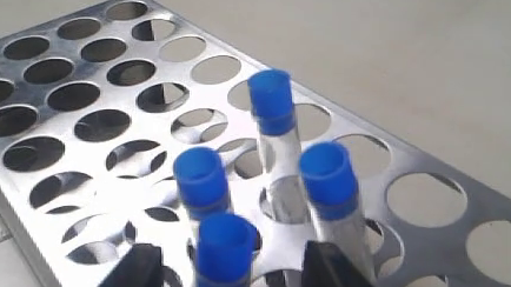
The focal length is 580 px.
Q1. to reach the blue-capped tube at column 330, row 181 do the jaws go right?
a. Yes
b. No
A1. a

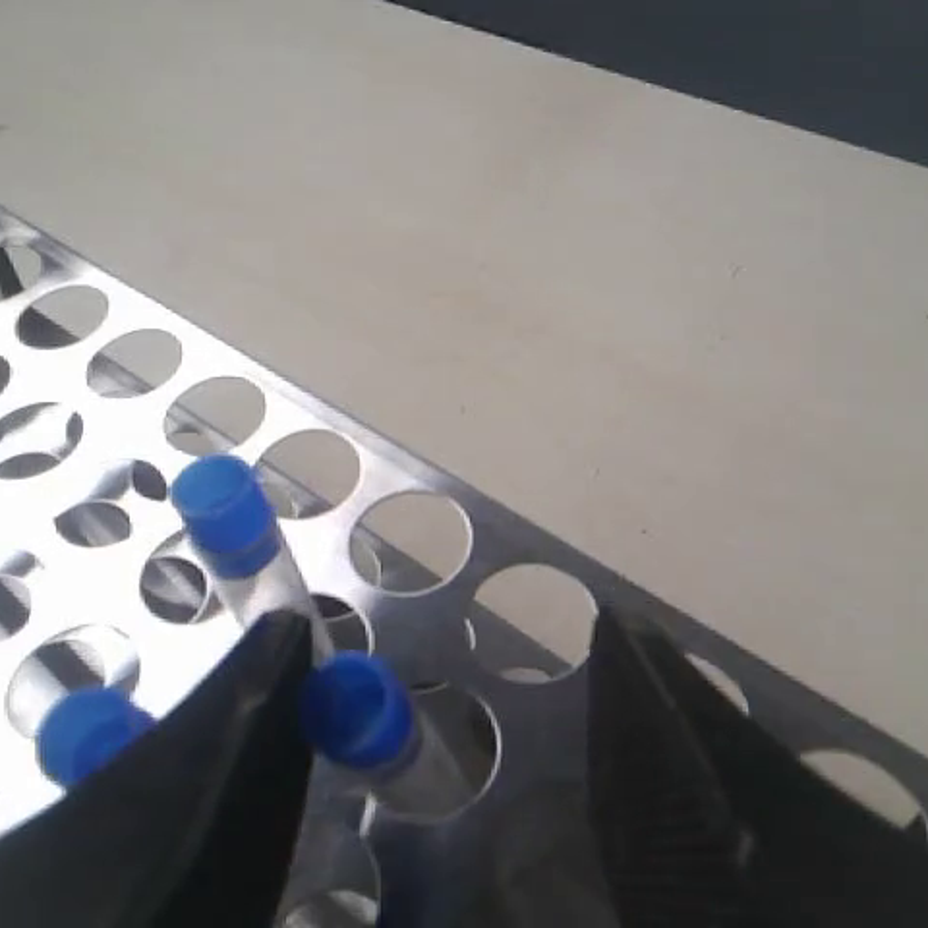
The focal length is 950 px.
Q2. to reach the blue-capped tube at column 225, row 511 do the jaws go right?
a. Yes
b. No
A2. b

